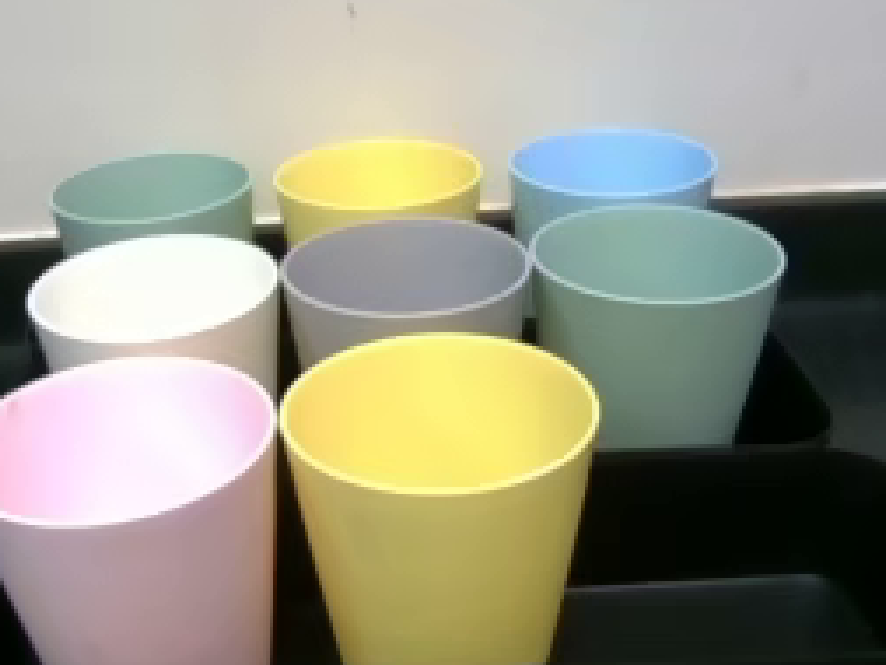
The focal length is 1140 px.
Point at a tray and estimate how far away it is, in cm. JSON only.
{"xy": [782, 600], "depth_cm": 34.7}
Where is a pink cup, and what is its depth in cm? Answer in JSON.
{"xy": [110, 460], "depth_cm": 31.1}
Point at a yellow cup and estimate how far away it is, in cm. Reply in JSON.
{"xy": [439, 421], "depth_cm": 31.8}
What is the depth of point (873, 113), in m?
0.509
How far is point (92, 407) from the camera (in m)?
0.307
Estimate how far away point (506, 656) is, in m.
0.284
